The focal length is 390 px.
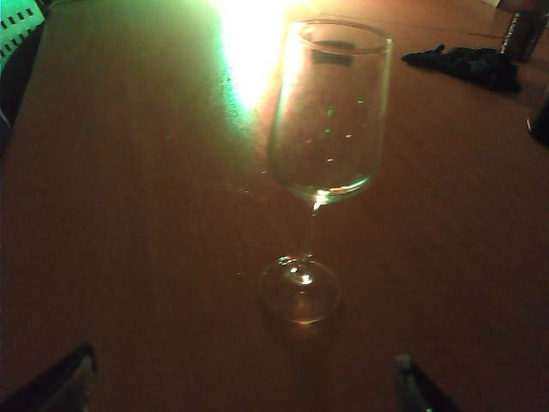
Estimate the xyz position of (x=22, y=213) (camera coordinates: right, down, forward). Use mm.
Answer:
(-274, 7, 414)

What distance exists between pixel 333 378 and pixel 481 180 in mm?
360

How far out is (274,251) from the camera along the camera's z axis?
0.397m

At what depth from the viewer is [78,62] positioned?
28.60 inches

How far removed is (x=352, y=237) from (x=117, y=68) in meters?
0.560

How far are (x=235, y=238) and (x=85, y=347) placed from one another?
0.165 meters

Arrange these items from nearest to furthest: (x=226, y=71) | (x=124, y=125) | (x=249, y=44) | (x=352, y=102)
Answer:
(x=352, y=102) < (x=124, y=125) < (x=226, y=71) < (x=249, y=44)

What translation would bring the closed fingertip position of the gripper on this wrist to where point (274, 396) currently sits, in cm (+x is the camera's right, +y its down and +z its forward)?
(0.4, 10.0, 19.1)

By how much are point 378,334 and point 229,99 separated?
46.6cm

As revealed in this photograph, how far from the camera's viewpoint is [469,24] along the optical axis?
1138 millimetres

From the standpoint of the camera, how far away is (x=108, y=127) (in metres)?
0.559

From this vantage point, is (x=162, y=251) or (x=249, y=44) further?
(x=249, y=44)

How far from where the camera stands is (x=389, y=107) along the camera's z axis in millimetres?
674

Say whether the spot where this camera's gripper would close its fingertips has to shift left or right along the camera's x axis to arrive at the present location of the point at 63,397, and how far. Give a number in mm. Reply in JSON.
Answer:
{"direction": "left", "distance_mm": 37}

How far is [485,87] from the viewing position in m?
0.775

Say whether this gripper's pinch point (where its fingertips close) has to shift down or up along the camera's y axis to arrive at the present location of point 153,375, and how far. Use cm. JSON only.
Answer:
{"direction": "down", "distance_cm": 8.8}

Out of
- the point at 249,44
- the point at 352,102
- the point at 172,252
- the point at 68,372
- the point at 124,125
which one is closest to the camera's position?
the point at 68,372

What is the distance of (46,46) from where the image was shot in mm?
776

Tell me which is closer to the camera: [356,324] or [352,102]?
[352,102]

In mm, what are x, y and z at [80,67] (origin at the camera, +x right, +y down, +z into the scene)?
(-365, -253, 709)

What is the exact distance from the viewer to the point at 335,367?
12.06 inches

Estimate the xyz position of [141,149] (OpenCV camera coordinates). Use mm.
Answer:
(-187, -76, 520)

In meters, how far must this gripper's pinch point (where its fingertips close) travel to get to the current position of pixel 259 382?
0.219

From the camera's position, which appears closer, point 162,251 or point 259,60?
point 162,251

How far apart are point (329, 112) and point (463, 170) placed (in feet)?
1.270

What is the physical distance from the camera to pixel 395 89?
735 mm

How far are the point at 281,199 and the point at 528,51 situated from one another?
32.14 inches
